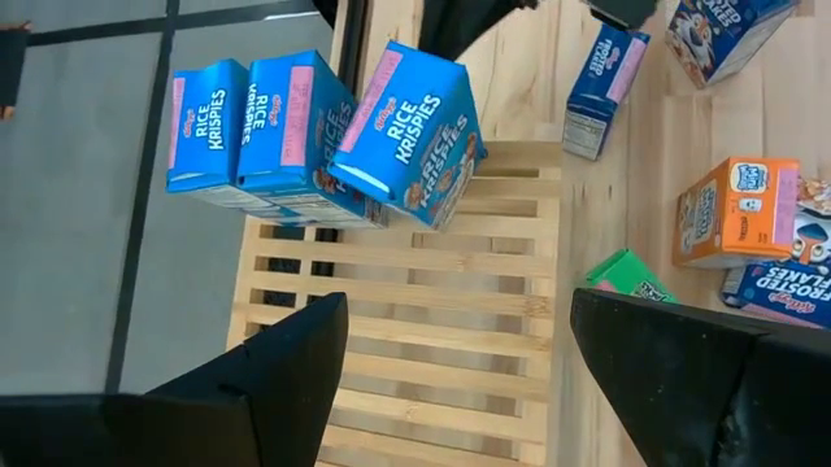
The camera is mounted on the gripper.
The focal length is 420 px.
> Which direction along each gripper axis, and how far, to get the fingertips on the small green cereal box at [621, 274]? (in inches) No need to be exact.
Go 6 in to the right, 3 in down and 8 in forward.
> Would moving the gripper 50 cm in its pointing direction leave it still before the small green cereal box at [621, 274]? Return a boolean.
false
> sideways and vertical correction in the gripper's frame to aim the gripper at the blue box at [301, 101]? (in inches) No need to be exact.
To line the gripper up with the blue box at [301, 101] in its own frame, it should move 3 in to the left and 2 in up.
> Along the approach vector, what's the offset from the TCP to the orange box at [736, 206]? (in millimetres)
About 205 mm along the axis.
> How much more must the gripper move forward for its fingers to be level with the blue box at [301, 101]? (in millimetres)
I'd say 127 mm.
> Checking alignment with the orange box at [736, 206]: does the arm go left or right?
Right, no doubt.
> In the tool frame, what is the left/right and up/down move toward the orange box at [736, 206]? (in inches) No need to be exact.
The in-plane displacement from the gripper axis to the orange box at [736, 206] amounts to 9 in to the right and 1 in down.
